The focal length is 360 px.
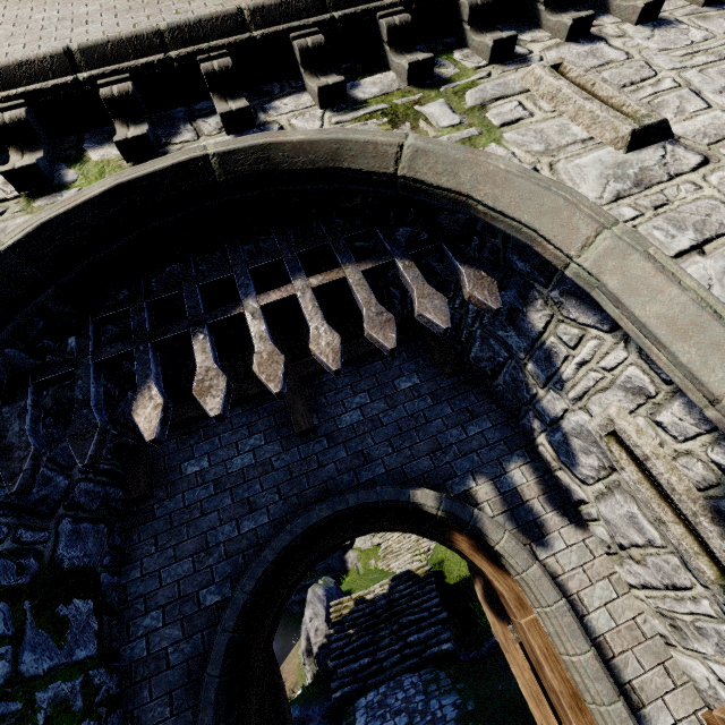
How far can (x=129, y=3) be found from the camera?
4324 mm

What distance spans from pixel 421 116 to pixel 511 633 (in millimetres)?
5545

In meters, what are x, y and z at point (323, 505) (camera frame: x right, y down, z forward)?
(-0.43, 1.58, 4.00)

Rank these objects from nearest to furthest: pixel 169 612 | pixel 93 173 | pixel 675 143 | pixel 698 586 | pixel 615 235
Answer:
pixel 615 235 < pixel 698 586 < pixel 675 143 < pixel 93 173 < pixel 169 612

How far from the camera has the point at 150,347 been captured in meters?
3.17

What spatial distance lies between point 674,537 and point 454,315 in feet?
9.27

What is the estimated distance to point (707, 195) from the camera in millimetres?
2787

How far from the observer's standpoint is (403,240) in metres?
4.12

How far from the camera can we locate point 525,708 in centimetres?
631

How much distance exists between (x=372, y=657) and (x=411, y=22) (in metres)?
14.0

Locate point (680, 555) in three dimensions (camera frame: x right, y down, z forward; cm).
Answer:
(252, 153, 288)

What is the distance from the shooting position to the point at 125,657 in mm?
3656

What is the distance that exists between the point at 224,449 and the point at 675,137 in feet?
18.6

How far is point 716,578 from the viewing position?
2.58m

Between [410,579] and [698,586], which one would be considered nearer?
[698,586]

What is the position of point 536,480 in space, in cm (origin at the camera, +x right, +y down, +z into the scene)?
(203, 138, 423)

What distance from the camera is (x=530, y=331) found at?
11.7ft

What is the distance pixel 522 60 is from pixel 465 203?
8.28ft

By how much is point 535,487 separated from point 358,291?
10.0 feet

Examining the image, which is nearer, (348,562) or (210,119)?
(210,119)

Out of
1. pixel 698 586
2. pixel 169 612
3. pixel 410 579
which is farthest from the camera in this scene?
pixel 410 579

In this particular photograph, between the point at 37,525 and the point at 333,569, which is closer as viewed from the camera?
the point at 37,525

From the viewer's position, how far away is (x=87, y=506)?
3777 mm
